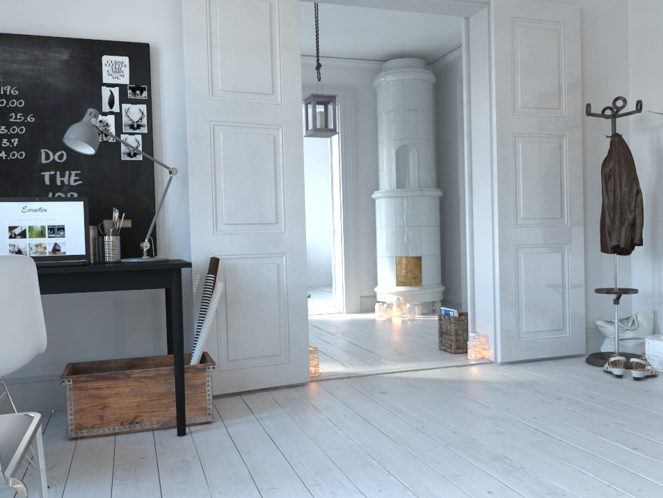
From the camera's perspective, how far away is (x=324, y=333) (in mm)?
5475

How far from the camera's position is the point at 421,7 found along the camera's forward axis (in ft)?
13.1

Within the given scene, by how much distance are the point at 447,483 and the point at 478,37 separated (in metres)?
3.03

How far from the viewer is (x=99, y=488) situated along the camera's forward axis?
2138 mm

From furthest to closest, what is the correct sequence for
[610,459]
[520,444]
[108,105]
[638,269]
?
1. [638,269]
2. [108,105]
3. [520,444]
4. [610,459]

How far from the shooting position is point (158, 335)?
133 inches

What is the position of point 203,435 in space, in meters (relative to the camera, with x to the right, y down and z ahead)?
(-0.56, 0.82, 2.69)

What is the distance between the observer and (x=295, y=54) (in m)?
3.51

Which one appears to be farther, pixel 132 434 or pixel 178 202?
pixel 178 202

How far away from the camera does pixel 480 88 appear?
13.5ft

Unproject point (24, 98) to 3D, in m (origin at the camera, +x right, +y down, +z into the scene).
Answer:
(-1.54, -0.75, 3.10)

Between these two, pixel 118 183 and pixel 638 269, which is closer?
pixel 118 183

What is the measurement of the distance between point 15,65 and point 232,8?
1140 millimetres

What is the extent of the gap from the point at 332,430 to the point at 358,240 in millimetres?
4351

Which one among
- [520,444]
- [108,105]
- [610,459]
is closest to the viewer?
[610,459]

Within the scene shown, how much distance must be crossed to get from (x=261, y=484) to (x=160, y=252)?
5.32 ft

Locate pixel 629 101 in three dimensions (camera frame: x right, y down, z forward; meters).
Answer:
(2.10, -1.04, 4.35)

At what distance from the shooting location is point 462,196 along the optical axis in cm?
661

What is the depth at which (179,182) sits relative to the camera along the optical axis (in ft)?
11.1

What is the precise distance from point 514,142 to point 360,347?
189 centimetres

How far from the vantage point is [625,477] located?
2109mm

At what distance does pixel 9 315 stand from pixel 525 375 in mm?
2797

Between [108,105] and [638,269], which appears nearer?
[108,105]
